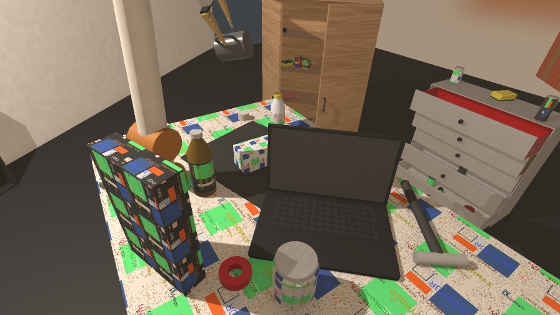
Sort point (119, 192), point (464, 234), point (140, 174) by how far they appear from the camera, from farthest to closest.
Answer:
point (464, 234)
point (119, 192)
point (140, 174)

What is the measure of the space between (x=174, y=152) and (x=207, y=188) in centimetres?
13.3

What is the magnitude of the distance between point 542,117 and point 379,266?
1539 millimetres

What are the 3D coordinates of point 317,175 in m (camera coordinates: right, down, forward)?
(0.101, 0.049, 0.761)

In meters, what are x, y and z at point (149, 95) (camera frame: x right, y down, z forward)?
(-0.307, -0.146, 0.669)

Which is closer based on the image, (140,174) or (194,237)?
(140,174)

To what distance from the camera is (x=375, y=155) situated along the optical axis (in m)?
0.707

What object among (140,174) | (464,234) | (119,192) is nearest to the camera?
(140,174)

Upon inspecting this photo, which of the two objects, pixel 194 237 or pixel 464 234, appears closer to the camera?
pixel 194 237

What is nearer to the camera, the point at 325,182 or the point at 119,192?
the point at 119,192

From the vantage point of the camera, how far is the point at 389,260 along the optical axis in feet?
2.069

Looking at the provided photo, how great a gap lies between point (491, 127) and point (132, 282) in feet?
5.894

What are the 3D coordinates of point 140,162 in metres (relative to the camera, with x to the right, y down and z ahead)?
(-0.220, 0.007, 0.448)

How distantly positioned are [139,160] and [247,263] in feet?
1.017

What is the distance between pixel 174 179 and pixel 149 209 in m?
0.071

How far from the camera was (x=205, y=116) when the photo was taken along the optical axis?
3.924 feet

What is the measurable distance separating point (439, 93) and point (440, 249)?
1.697 metres

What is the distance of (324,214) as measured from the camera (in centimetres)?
73.8

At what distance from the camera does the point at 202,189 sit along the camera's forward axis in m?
0.780

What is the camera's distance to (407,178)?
213.4 centimetres

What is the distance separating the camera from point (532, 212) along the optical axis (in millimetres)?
2009

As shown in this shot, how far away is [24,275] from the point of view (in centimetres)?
151.7

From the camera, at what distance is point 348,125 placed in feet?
7.096
